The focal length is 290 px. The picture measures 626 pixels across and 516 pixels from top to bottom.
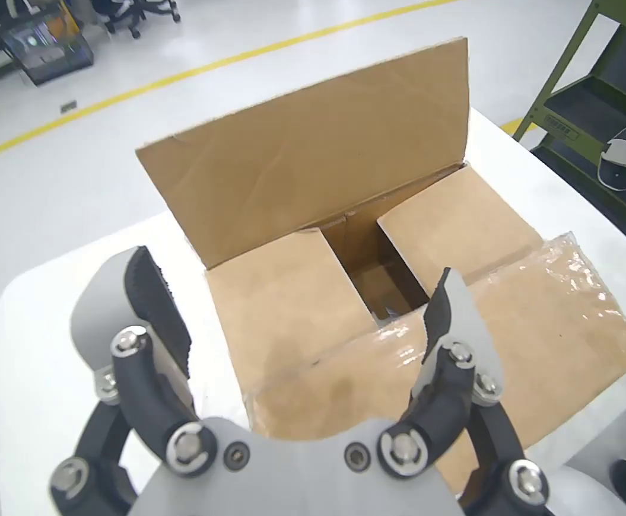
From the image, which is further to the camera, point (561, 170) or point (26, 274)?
point (561, 170)

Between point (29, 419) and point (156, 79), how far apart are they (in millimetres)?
2178

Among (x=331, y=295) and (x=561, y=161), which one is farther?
(x=561, y=161)

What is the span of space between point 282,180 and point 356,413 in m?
0.197

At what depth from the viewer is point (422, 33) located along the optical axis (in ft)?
6.596

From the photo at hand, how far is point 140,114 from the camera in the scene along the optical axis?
1.646m

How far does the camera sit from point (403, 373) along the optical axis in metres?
0.214

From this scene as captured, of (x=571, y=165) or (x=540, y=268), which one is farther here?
(x=571, y=165)

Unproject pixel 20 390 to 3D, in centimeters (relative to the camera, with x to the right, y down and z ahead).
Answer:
(-42.7, 19.4, 36.5)

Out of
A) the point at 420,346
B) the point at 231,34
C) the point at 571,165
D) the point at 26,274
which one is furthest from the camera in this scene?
the point at 231,34

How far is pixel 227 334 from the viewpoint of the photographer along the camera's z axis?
241 mm

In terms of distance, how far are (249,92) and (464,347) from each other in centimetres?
198.6

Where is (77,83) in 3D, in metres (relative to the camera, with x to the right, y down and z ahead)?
(-1.701, -1.261, 1.852)

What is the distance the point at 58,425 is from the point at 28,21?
9.005ft

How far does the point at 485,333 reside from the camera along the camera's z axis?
0.095m

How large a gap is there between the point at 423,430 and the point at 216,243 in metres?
0.238

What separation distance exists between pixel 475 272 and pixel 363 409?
0.168 m

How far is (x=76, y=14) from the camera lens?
1.969m

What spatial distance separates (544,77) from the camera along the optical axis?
1.753 meters

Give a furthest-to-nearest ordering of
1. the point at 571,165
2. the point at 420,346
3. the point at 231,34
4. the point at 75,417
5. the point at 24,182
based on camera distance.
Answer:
the point at 231,34 → the point at 24,182 → the point at 571,165 → the point at 75,417 → the point at 420,346

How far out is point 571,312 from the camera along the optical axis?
0.234 metres

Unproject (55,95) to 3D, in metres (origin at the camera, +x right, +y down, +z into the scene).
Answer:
(-1.826, -1.154, 1.799)

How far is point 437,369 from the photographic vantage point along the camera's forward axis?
83mm
